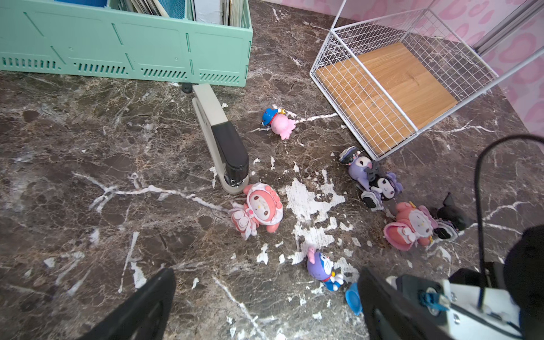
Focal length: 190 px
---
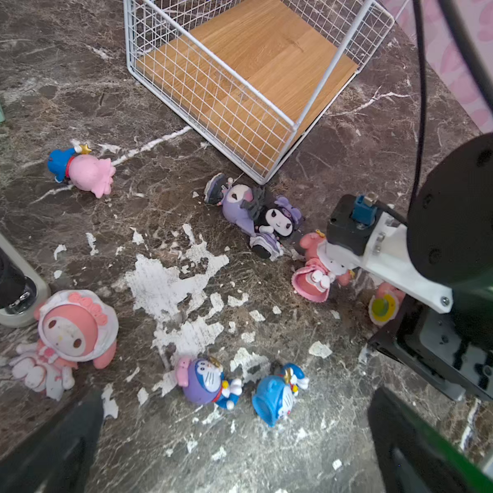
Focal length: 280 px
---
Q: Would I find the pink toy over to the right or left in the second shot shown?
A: Left
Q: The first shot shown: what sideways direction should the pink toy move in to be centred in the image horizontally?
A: Left
